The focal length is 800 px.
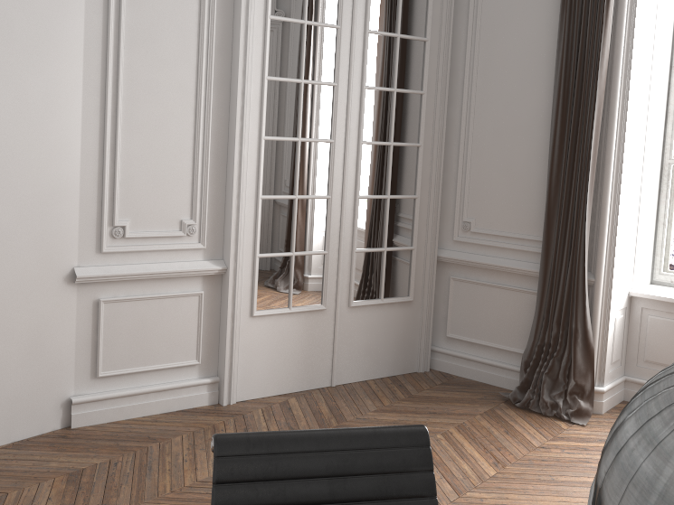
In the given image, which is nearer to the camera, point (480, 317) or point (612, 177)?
point (612, 177)

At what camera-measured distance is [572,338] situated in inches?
187

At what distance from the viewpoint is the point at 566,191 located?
4753 mm

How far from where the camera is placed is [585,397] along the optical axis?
4.71m

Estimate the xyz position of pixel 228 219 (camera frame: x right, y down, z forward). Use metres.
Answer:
(-0.60, -0.18, 4.38)

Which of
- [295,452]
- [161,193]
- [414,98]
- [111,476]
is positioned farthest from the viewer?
[414,98]

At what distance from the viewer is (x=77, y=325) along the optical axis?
3998 millimetres

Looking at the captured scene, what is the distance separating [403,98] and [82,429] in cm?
269

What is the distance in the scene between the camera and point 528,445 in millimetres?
4246

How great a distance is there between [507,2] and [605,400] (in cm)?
248

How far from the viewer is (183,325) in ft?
14.3

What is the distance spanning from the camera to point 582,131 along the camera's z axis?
15.3 feet

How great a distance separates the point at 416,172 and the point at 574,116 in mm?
1023

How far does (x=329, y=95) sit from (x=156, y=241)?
1.34 metres

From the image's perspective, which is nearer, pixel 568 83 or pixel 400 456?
pixel 400 456

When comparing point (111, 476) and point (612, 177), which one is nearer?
point (111, 476)

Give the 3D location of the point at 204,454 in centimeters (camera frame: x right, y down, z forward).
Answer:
(-63, 96, 383)

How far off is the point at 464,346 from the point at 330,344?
98cm

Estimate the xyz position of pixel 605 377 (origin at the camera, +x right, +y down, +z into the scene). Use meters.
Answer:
(1.57, 0.73, 4.83)

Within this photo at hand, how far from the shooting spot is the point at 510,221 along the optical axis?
16.7ft

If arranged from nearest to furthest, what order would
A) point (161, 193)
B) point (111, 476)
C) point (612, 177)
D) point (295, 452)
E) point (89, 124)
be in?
point (295, 452) < point (111, 476) < point (89, 124) < point (161, 193) < point (612, 177)

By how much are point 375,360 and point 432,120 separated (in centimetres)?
158

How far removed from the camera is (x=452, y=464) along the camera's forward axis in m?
3.93
